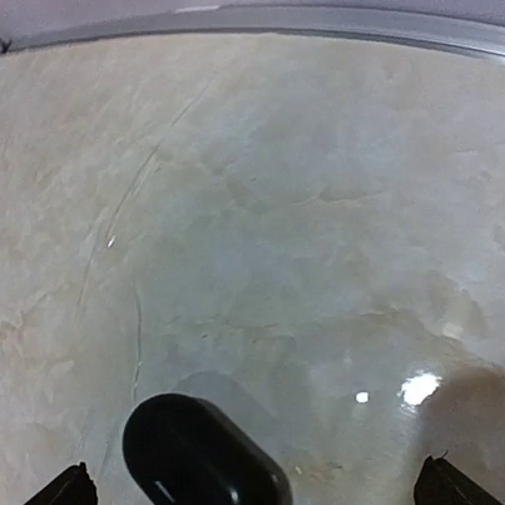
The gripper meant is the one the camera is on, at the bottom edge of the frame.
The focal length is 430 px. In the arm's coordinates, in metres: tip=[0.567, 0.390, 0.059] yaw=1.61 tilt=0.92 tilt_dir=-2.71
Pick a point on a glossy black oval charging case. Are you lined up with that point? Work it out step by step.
Glossy black oval charging case: at (208, 479)
Going straight down, the gripper lands at: (318, 474)
Error right in the picture: about -0.028 m
Error up in the picture: about 0.000 m
Picture right, in the arm's axes = (cos(yaw), sin(yaw)) = (cos(1.61), sin(1.61)) = (-0.039, 0.999)
Picture up, in the arm's axes = (-sin(yaw), cos(yaw)) = (-0.999, -0.039)
Move = error right * picture right + error up * picture up = -0.028 * (-0.039, 0.999) + 0.000 * (-0.999, -0.039) = (0.001, -0.028) m
Target = tip + move = (0.567, 0.390) + (0.001, -0.028) = (0.568, 0.362) m
Distance to move = sqrt(0.001^2 + (-0.028)^2) = 0.028 m
Lined up (within 0.02 m)? 0.028 >= 0.02, so no
